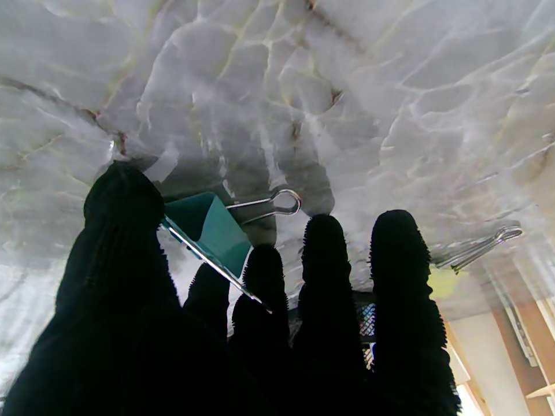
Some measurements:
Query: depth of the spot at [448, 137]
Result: 116 mm
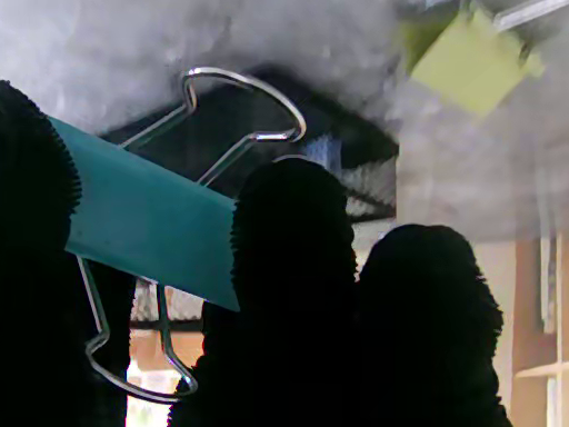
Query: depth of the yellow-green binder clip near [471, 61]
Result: 224 mm
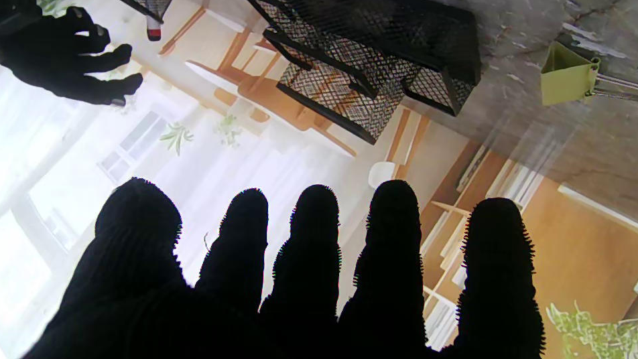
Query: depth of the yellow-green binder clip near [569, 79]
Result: 225 mm
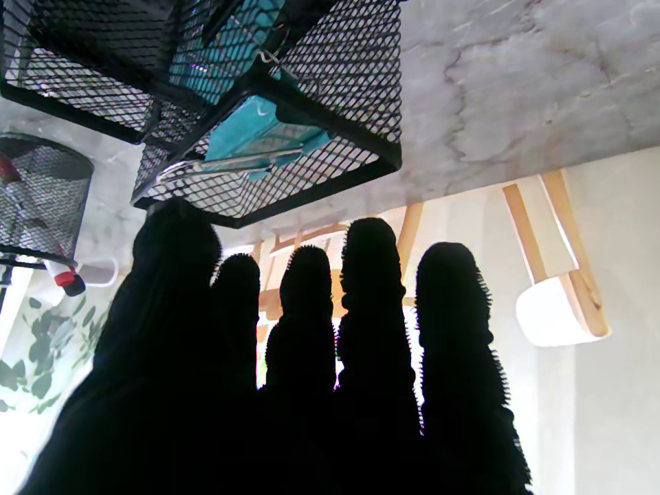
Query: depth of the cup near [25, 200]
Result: 292 mm
